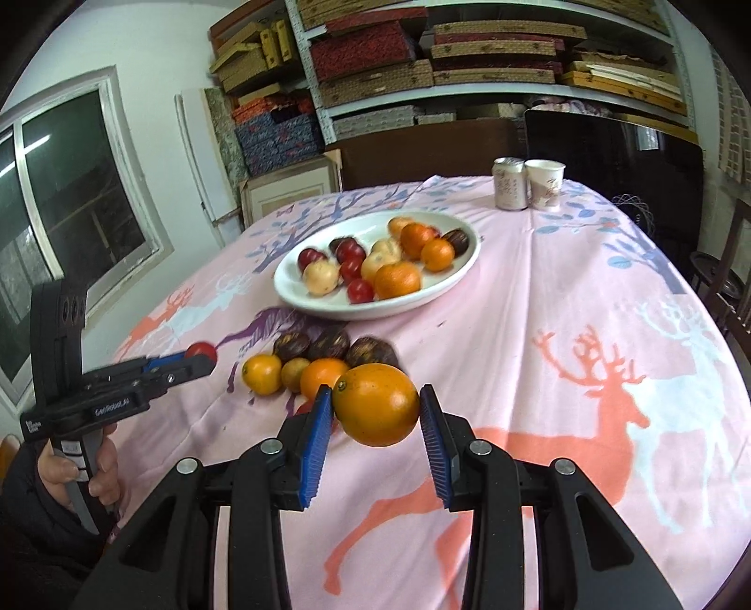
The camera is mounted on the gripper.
the big orange at pixel (397,278) length (m) = 0.046
the plate at pixel (369,227) to the big orange at pixel (397,278) straight line (m) = 0.213
greater camera distance (the big orange at pixel (397,278), the paper cup at pixel (543,174)) = paper cup
